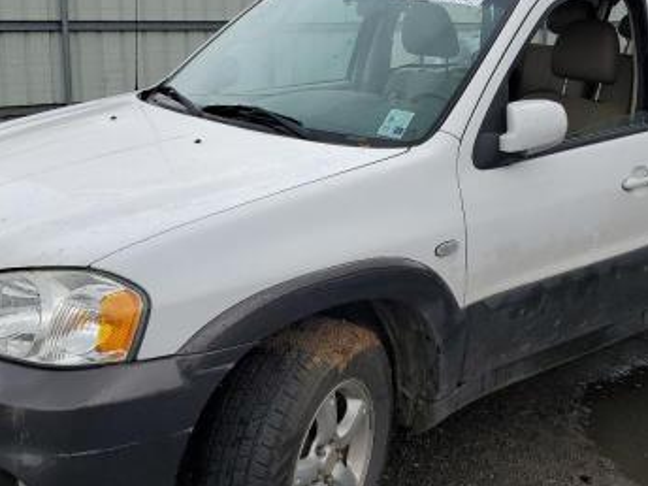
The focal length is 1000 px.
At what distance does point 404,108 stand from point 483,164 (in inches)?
12.9

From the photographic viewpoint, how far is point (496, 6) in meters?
3.42

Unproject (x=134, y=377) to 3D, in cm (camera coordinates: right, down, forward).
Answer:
(-45, 32, 238)

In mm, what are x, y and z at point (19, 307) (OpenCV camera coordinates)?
(-744, 159, 2440)

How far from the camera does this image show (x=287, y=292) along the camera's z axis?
8.53 ft

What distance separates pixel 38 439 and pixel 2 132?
163cm

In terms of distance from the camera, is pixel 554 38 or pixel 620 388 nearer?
pixel 554 38

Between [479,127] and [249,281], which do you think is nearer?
[249,281]

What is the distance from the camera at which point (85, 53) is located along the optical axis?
12.0 metres

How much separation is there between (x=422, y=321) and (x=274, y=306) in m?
0.65

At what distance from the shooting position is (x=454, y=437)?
4.10 m

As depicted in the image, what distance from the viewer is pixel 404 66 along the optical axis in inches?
136

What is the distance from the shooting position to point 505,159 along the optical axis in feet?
10.5

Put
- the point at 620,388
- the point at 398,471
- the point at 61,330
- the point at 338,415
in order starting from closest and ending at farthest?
the point at 61,330
the point at 338,415
the point at 398,471
the point at 620,388

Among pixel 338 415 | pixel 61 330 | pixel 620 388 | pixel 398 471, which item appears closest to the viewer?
pixel 61 330

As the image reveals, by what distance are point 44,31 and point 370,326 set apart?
9.61m

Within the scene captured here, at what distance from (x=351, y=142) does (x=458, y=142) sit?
0.33 metres

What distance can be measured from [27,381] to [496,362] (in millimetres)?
1665

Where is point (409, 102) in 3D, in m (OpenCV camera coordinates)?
(0.28, -0.46, 3.28)

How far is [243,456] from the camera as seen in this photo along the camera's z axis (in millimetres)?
2599

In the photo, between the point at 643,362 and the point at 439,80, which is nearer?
the point at 439,80

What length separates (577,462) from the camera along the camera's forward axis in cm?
393

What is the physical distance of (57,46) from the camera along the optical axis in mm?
11799
